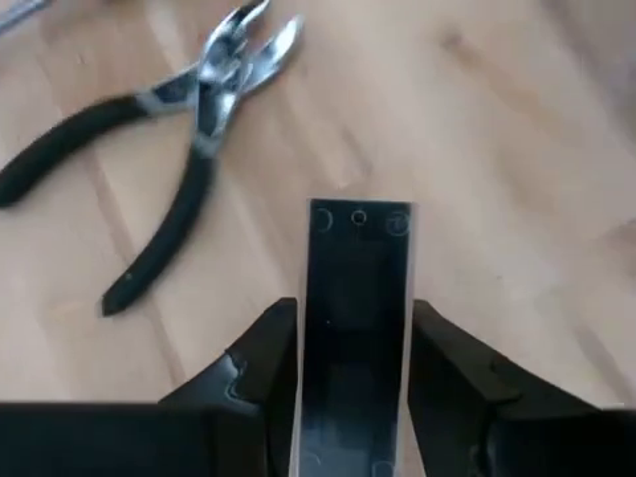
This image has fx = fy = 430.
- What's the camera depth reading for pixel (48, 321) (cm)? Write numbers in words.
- Sixteen centimetres.
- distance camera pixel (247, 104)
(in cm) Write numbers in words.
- Nineteen centimetres.
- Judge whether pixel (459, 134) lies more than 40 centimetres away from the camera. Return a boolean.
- False
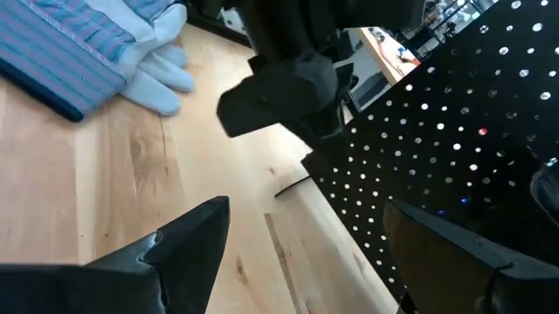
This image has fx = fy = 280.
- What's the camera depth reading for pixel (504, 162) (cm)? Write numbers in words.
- Twenty-seven centimetres.
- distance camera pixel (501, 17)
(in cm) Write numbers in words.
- Twenty-five centimetres.
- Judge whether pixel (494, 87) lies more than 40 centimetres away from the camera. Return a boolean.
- False
